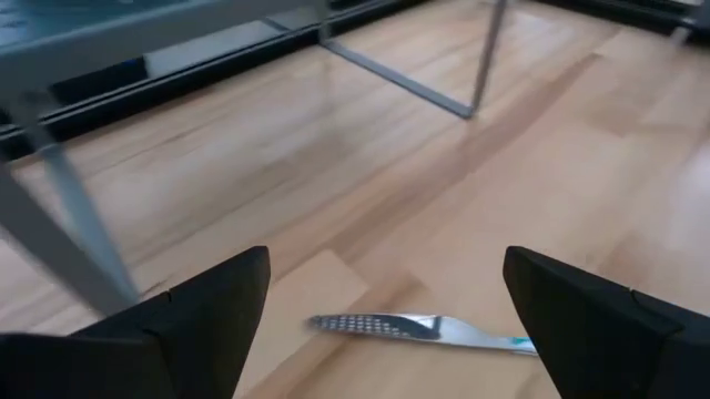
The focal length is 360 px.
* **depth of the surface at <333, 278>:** 23 cm.
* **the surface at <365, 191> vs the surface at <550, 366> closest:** The surface at <550, 366>.
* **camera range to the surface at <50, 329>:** 20 cm.
